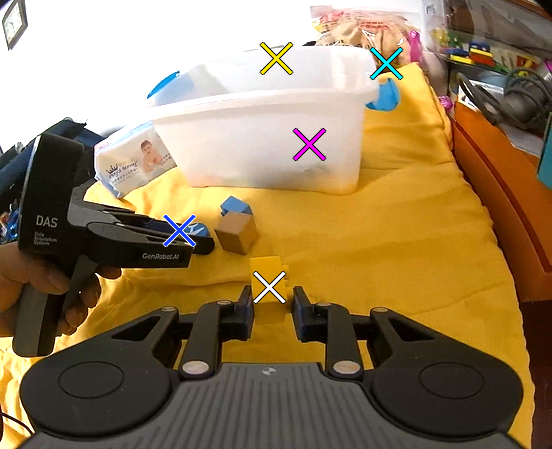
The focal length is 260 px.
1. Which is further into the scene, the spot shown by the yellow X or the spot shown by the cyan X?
The spot shown by the cyan X
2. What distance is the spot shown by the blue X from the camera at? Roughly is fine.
About 26 centimeters
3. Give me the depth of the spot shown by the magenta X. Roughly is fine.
About 25 centimeters
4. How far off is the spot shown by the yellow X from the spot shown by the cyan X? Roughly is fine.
About 25 centimeters
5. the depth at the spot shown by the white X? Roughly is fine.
About 13 centimeters
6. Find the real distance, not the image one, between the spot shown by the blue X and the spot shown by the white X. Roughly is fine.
About 17 centimeters
